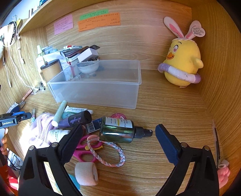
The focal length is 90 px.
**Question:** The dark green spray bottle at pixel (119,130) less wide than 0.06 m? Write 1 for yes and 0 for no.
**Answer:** 1

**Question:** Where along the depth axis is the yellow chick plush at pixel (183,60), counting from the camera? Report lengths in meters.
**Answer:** approx. 0.206 m

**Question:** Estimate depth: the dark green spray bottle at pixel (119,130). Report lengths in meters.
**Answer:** approx. 0.134 m

